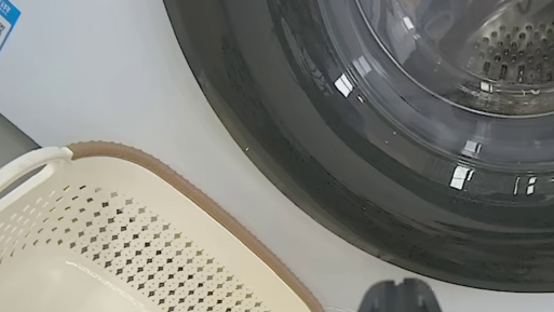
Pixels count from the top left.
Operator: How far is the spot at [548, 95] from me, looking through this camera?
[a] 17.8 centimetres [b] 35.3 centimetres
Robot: b
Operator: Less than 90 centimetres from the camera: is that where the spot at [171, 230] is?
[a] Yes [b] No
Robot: a
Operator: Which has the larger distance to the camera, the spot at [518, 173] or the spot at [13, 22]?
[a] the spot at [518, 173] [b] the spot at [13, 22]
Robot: b
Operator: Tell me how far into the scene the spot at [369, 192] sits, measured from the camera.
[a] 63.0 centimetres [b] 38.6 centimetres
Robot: b
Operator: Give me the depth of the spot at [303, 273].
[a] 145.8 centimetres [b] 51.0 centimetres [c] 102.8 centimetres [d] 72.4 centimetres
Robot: b
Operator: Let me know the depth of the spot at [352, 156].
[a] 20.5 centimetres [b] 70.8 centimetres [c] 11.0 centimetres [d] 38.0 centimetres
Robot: d
